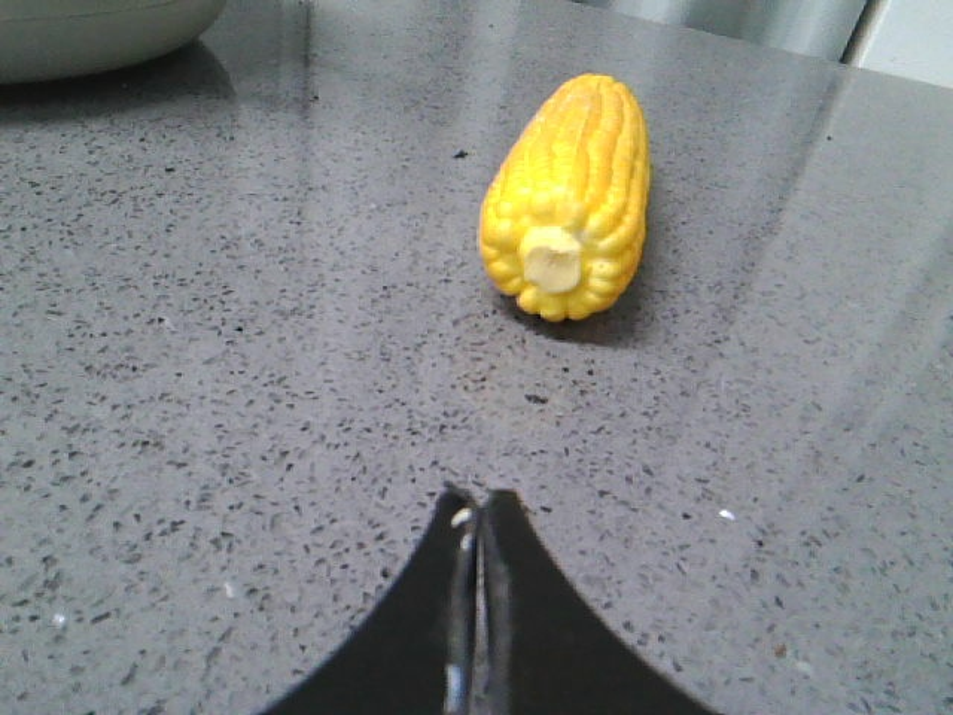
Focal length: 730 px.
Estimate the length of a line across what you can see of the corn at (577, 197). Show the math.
Actual size ~ 5.2 cm
Edge pixels: (487, 191), (648, 203)
Size in the image = sqrt((648 - 487)**2 + (203 - 191)**2) = 161 px
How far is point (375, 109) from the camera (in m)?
0.349
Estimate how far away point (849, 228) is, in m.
0.335
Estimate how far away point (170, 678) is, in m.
0.129
